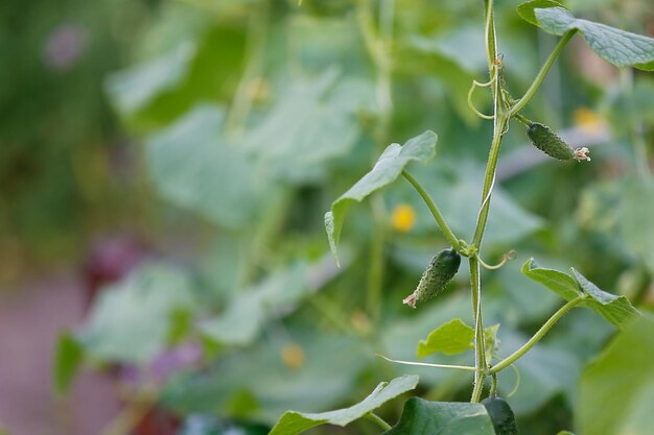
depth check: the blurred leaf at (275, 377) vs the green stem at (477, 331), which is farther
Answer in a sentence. Measured from the camera, the farther of the blurred leaf at (275, 377) and the green stem at (477, 331) is the blurred leaf.
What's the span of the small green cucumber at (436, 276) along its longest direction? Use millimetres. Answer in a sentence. Lengthwise, the small green cucumber at (436, 276) comes in at around 39 millimeters.
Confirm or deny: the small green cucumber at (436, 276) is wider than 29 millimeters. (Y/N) N.
